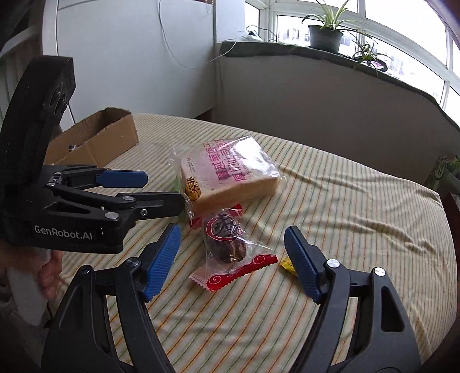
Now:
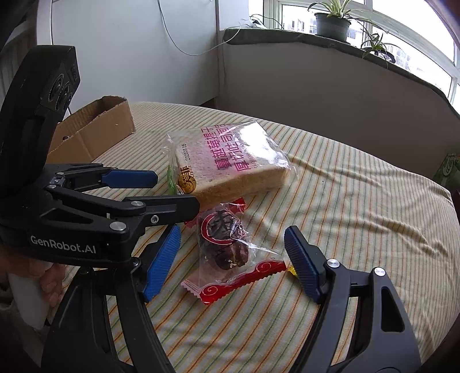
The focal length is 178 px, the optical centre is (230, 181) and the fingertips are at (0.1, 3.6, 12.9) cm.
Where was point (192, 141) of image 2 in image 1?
[194, 154]
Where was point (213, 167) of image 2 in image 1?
[215, 177]
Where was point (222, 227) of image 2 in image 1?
[224, 228]
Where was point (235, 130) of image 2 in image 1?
[232, 144]
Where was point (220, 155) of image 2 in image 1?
[220, 167]
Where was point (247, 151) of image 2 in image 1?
[243, 164]
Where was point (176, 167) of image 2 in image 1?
[181, 177]
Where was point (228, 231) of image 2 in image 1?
[229, 230]
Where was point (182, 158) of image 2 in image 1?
[187, 170]
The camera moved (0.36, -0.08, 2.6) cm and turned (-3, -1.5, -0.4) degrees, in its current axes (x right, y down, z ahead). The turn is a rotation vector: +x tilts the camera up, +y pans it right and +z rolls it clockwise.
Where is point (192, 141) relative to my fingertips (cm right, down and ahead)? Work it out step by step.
In image 1: (194, 154)
Lens distortion: small
With the camera's turn undone = (194, 154) rotated by (3, 1.5, 0.4) degrees = (199, 144)
Disparity in x = 199 − 192 = 7 px, too small to triangulate
Depth by eye ≈ 17.0 cm
Right of the camera ≈ -3.8 cm
Down from the camera ≈ -4.0 cm
Offset = (right, down, depth) − fingertips = (-3.8, -4.0, 17.0) − (0.1, 3.6, 12.9) = (-3.9, -7.6, 4.1) cm
If I closed now, would that point be between the fingertips? no
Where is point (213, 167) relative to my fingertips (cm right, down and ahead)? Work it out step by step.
In image 1: (215, 177)
Lens distortion: small
With the camera's turn undone = (215, 177) rotated by (3, 1.5, 0.4) degrees = (220, 168)
Disparity in x = 220 − 213 = 7 px, too small to triangulate
Depth by eye ≈ 15.3 cm
Right of the camera = (x − centre x) × depth ÷ focal length = (213 − 230) × 15.3 ÷ 178 = -1.5 cm
Down from the camera = (y − centre y) × depth ÷ focal length = (167 − 181) × 15.3 ÷ 178 = -1.2 cm
Offset = (right, down, depth) − fingertips = (-1.5, -1.2, 15.3) − (0.1, 3.6, 12.9) = (-1.6, -4.8, 2.4) cm
If I closed now, would that point be between the fingertips? no
